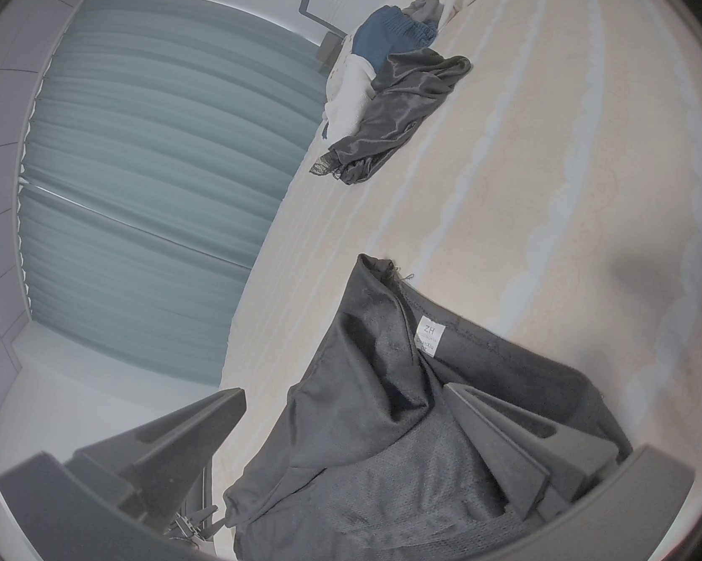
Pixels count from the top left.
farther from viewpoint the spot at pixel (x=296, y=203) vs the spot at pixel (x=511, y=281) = spot at pixel (x=296, y=203)
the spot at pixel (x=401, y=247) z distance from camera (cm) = 19.1
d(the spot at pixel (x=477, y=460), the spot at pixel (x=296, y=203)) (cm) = 76.9
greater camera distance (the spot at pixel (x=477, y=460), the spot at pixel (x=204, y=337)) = spot at pixel (x=204, y=337)
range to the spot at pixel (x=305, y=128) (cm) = 128.2
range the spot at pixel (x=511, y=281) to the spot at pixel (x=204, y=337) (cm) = 229.3
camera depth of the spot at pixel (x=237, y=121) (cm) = 110.8
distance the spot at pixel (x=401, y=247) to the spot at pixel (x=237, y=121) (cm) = 156.5
